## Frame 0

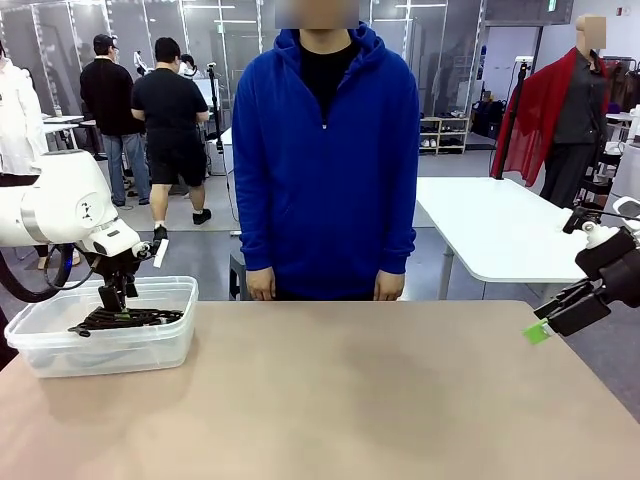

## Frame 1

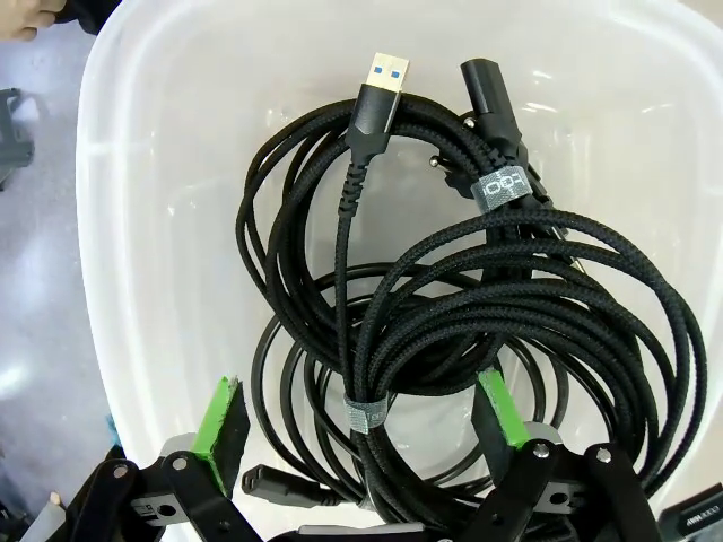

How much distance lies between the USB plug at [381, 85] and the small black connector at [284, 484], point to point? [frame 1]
around 200 millimetres
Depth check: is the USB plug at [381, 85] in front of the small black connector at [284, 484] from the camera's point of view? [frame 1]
yes
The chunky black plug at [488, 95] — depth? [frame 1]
around 128 millimetres
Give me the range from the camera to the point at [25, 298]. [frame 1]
around 1326 millimetres
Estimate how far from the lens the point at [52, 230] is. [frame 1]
around 1211 millimetres
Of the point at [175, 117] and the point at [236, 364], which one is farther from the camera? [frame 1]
the point at [236, 364]
